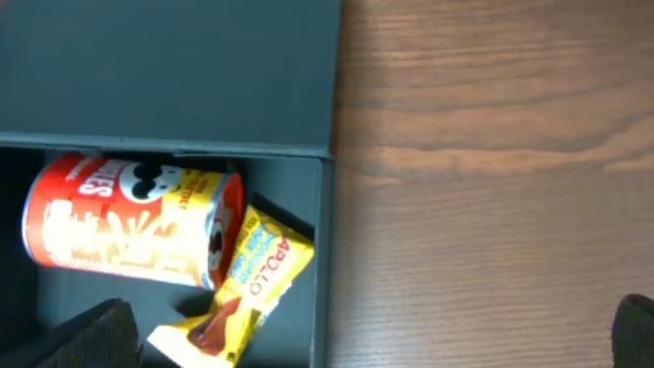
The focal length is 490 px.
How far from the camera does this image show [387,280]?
1.093ft

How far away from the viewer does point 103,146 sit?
262mm

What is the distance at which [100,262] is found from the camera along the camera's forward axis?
28.1cm

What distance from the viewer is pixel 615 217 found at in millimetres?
320

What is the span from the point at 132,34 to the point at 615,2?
1.021 feet

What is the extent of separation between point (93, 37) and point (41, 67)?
0.03 m

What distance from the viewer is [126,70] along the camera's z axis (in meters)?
0.28

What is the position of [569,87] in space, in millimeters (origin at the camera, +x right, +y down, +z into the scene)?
(165, -66, 318)

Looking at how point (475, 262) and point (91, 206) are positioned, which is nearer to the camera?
point (91, 206)

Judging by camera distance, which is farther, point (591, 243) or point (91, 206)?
point (591, 243)

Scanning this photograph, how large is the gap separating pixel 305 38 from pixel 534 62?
15.8 centimetres

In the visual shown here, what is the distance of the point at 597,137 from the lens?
1.043 feet

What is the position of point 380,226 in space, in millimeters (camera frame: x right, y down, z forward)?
(36, 28, 332)

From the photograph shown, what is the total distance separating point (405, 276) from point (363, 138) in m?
0.10

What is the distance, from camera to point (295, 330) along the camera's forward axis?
338mm

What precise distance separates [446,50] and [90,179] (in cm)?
23.2

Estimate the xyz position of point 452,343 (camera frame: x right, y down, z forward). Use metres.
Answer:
(0.086, 0.107, 0.332)

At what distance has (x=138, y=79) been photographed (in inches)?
10.79

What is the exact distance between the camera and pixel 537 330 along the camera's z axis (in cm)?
32.7

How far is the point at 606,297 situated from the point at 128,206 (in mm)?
306
